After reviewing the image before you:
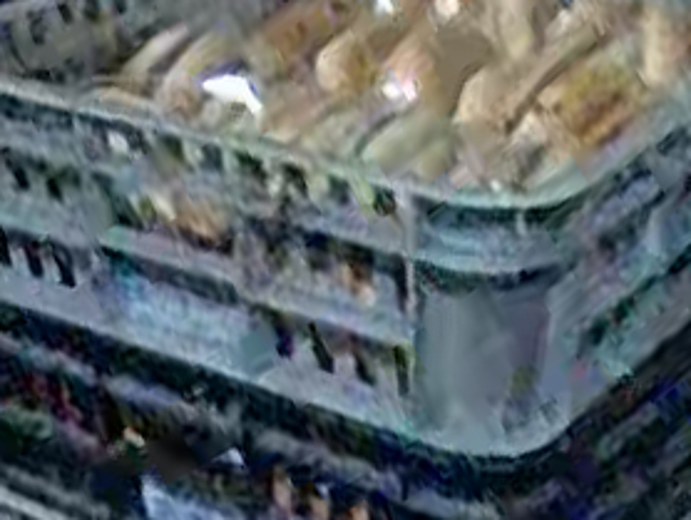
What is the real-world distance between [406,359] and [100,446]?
0.244m

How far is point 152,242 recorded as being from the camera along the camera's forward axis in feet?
2.943

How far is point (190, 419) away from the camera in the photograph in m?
0.885

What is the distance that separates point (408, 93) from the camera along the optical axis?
105.8 cm

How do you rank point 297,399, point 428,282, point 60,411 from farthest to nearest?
point 60,411
point 297,399
point 428,282

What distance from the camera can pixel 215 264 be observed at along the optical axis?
846 mm

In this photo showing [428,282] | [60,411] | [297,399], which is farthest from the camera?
[60,411]

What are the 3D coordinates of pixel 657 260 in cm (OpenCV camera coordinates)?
(15.6, 0.0, 83.1)

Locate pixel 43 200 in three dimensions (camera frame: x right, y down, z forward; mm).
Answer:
(-164, -32, 892)

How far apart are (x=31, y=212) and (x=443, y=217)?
0.923ft

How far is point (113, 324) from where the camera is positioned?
0.894m

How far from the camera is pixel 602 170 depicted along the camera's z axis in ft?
2.420

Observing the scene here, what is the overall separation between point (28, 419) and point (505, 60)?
1.255 ft

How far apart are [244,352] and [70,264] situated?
13.2cm

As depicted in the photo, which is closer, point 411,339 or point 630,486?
point 411,339

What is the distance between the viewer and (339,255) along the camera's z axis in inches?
30.88

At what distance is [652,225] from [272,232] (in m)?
0.188

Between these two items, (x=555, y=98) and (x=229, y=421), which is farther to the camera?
(x=555, y=98)

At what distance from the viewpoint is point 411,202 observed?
0.730 meters

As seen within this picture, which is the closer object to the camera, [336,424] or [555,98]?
[336,424]

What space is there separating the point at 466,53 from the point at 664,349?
0.285 m

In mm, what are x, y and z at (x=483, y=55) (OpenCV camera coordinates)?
(89, -131, 1075)

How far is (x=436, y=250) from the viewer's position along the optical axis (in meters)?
0.732
